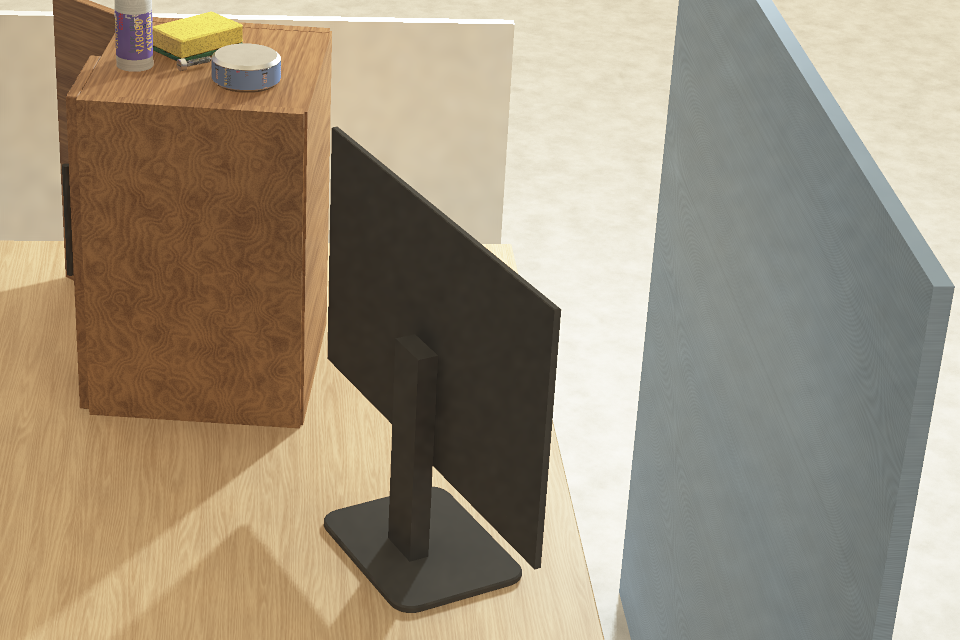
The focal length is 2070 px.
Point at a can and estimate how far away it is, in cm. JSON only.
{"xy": [246, 68], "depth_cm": 251.8}
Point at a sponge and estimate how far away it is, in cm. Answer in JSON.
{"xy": [196, 36], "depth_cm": 261.2}
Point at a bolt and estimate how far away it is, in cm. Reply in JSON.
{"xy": [185, 64], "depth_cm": 258.0}
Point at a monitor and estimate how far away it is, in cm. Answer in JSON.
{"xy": [438, 388], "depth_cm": 232.1}
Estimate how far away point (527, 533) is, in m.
2.199
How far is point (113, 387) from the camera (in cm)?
267.1
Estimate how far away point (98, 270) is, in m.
2.593
